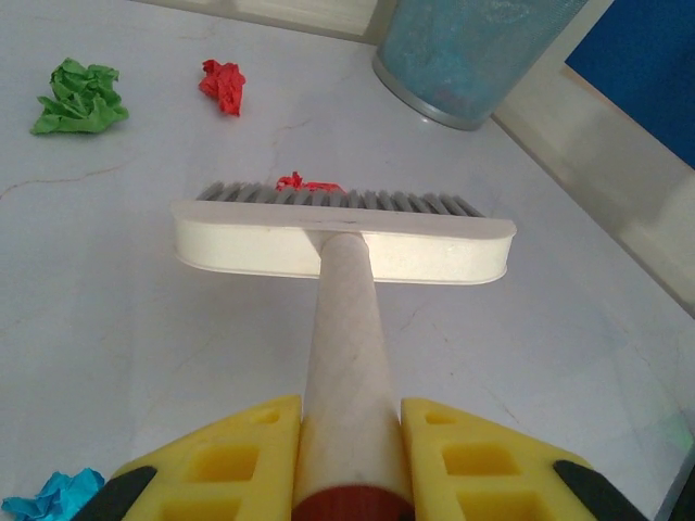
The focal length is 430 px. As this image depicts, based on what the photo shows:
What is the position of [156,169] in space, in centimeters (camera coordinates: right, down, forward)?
(-15.3, -7.2, 34.1)

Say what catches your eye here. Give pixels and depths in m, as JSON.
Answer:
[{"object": "green scrap", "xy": [78, 98], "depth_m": 0.317}, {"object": "brush", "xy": [342, 248], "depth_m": 0.162}, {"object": "bin", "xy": [478, 54], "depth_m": 0.561}, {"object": "cyan scrap", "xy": [49, 502], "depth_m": 0.176}]

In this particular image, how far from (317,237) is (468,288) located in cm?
27.4

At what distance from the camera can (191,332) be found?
0.27 m

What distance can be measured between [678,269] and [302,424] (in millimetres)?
755

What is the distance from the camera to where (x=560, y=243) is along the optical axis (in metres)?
0.56

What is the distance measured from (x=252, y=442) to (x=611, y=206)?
775mm

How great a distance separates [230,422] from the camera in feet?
0.26

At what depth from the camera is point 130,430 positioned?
21.8cm

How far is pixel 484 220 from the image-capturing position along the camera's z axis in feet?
0.64

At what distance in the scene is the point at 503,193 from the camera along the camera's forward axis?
579 millimetres

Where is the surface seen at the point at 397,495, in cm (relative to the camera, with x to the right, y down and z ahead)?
(0.8, 3.8, 6.8)

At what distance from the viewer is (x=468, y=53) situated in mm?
561

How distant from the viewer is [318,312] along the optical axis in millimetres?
131

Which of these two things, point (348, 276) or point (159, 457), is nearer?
point (159, 457)

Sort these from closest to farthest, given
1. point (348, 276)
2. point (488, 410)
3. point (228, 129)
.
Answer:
point (348, 276)
point (488, 410)
point (228, 129)

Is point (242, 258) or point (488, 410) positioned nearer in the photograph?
point (242, 258)

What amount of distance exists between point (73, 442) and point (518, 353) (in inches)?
13.36
